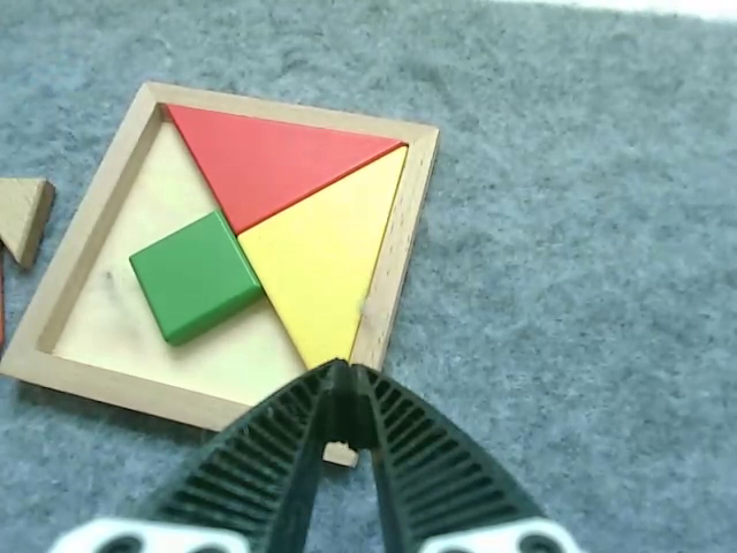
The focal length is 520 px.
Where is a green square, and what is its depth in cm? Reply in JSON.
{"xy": [194, 275], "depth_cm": 17.1}
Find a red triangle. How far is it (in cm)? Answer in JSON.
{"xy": [271, 156], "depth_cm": 18.8}
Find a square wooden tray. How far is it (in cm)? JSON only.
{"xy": [411, 225], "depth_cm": 17.4}
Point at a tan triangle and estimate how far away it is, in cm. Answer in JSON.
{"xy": [21, 214], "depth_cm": 18.7}
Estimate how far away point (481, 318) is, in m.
0.17
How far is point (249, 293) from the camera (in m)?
0.17
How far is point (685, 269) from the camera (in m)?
0.17
